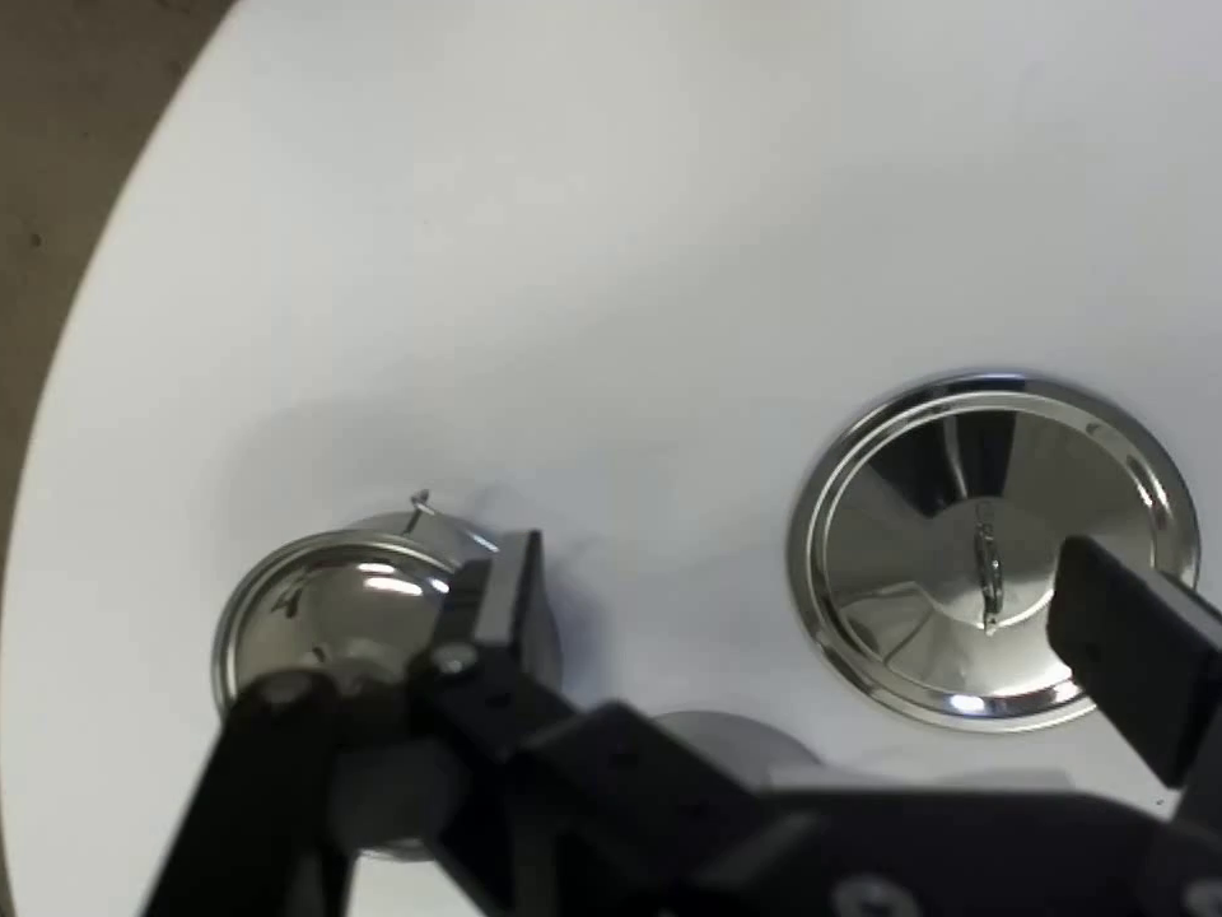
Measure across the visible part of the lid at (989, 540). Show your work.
True span ≈ 10.0 cm
Endpoints: (865, 693), (1103, 402)
Apparent span = √((1103 - 865)² + (693 - 402)²) = 376 px
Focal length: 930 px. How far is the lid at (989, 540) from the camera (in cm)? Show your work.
Depth = focal length · true span / apparent span = 930 · 10.0 / 376 = 24.7 cm
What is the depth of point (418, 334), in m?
0.271
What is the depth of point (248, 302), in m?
0.282
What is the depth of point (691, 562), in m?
0.269
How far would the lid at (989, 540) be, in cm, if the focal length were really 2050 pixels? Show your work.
Depth = focal length · true span / apparent span = 2050 · 10.0 / 376 = 54.5 cm
